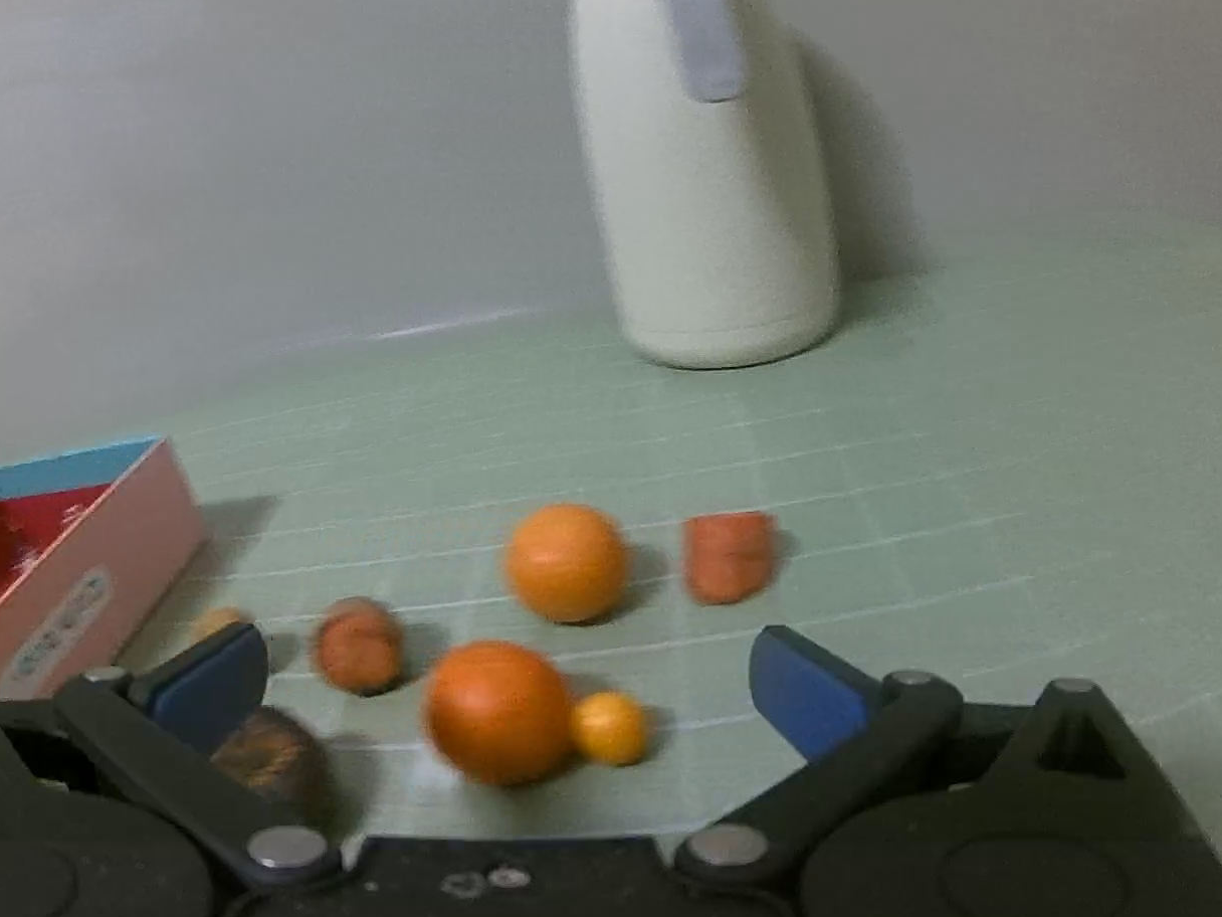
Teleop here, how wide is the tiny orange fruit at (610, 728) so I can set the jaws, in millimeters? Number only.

20

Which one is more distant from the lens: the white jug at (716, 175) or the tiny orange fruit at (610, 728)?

white jug

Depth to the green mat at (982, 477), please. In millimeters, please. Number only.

243

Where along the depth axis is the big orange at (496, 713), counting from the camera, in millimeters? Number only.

173

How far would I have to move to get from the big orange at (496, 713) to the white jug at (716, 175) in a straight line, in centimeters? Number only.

27.2

